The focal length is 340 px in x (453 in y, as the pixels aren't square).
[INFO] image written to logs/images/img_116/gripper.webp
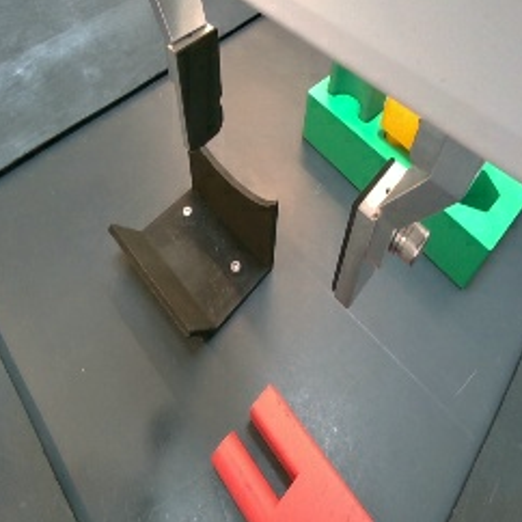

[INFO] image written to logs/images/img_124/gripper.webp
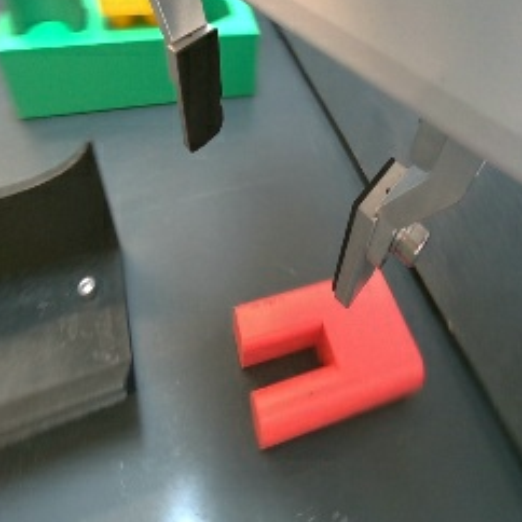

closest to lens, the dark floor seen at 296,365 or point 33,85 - The dark floor seen at 296,365.
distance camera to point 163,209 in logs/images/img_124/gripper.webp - 27 cm.
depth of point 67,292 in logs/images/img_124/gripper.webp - 22 cm.
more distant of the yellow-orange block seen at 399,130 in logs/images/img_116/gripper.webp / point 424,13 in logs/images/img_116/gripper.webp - The yellow-orange block seen at 399,130 in logs/images/img_116/gripper.webp.
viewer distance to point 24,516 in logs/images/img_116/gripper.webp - 21 cm.
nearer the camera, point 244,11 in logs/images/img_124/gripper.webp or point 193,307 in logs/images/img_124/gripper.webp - Point 193,307 in logs/images/img_124/gripper.webp.
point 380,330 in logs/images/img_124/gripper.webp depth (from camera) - 20 cm.
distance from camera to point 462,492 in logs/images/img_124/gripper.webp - 19 cm.
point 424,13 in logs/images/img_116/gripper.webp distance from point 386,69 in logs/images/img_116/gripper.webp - 1 cm.
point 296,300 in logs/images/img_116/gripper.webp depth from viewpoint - 33 cm.
